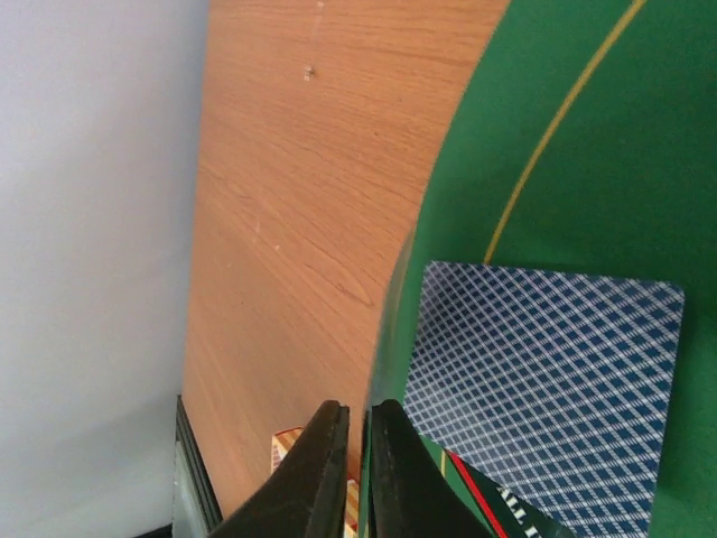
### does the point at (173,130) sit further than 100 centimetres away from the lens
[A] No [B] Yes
[A] No

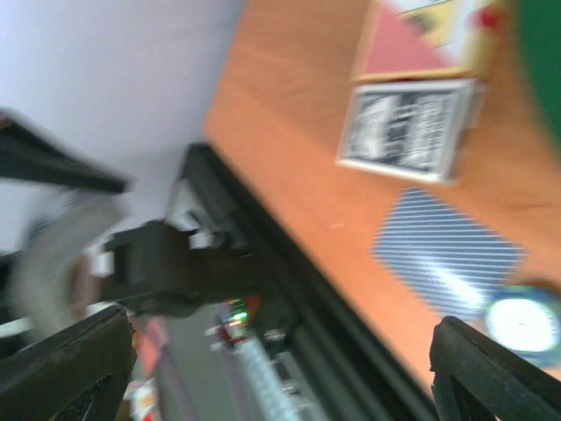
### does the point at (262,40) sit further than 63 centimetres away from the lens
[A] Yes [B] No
[B] No

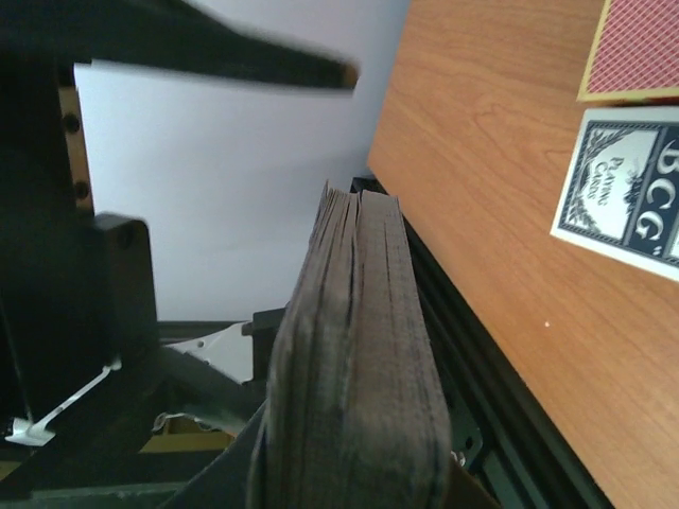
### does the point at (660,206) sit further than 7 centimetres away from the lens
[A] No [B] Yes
[B] Yes

